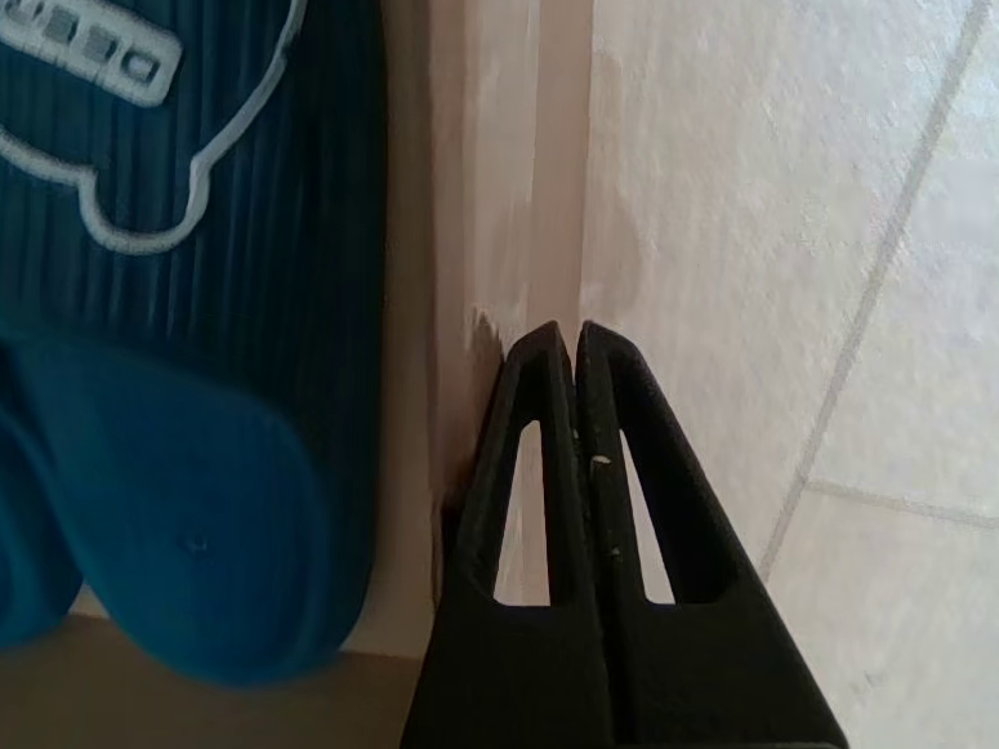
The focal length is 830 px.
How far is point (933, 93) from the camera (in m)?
0.180
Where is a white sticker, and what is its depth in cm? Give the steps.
Location: (61, 25)
Edges: (69, 71), (102, 0)
Apparent span = sqrt((102 - 69)^2 + (71 - 0)^2) = 78 px
Actual span ≈ 1.5 cm
Depth = focal length * actual span / apparent span = 830 * 1.5 / 78 = 16.0 cm
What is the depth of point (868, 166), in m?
0.190
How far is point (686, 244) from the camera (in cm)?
20.8
